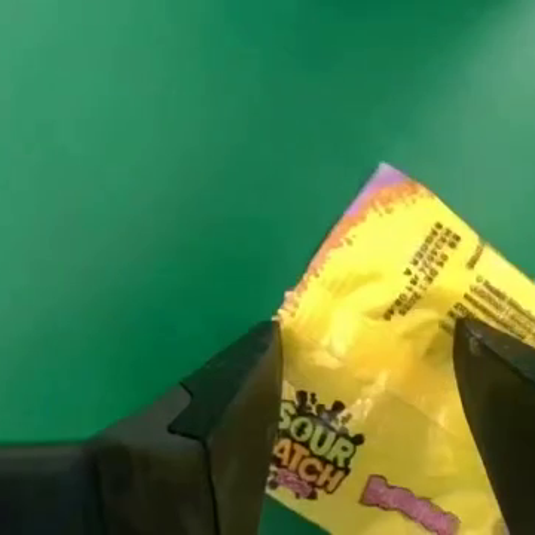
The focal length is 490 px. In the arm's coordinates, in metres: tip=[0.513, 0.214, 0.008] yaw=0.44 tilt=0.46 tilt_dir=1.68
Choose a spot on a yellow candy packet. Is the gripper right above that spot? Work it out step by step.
Yellow candy packet: at (440, 370)
Spot straight below the gripper: (365, 346)
Gap right in the image ≈ 0.015 m
Gap up in the image ≈ -0.005 m
Image right, in the arm's axes = (cos(yaw), sin(yaw)) = (cos(0.44), sin(0.44)) = (0.905, 0.426)
Image up, in the arm's axes = (-sin(yaw), cos(yaw)) = (-0.426, 0.905)
Move = gap right × image right + gap up × image up = 0.015 × (0.905, 0.426) + (-0.005) × (-0.426, 0.905) = (0.016, 0.002) m
Goal = tip + move = (0.513, 0.214) + (0.016, 0.002) = (0.529, 0.216) m
Distance to move = √(0.016² + 0.002²) = 0.016 m
Lined up (within 0.02 m)? 0.016 < 0.02, so yes
